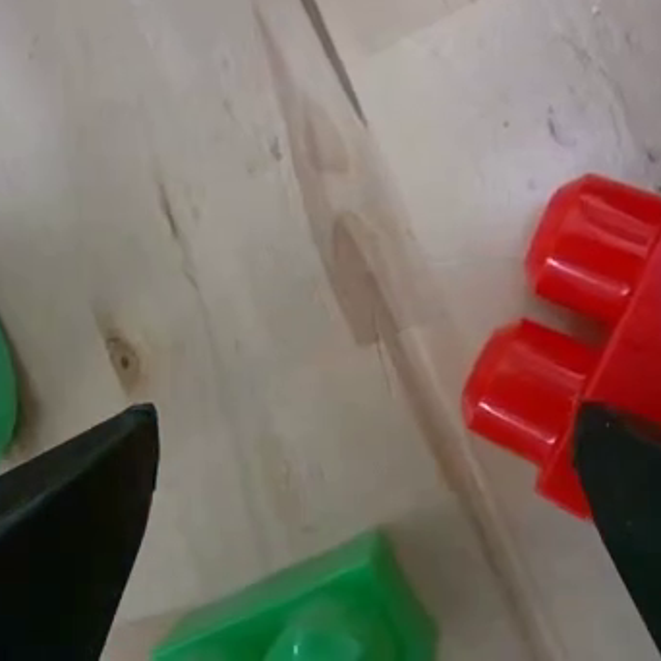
Q: Tell me the sideways distance I'd have to cover to line up with the red brick at <638, 323>. Measure in inches.
A: 1.8 inches to the right
Q: on the wrist cam picture how far up or down is the red brick at <638, 323> from where the fingers aim
Measure in inches.
A: 0.7 inches up
